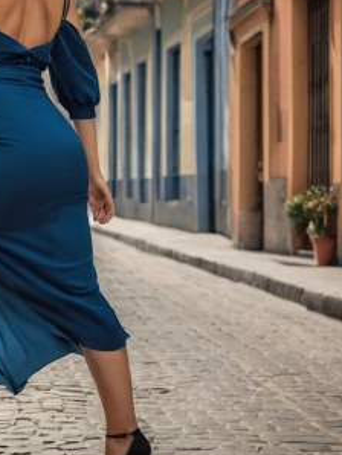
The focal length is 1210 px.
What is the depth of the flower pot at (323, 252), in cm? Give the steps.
Opposite edges: (323, 234), (323, 266)
Actual span ~ 31.5 cm
Apparent span = 266 - 234 = 32 px
Distance from the camera = focal length * actual span / apparent span = 1210 * 31.5 / 32 = 1191.1 cm
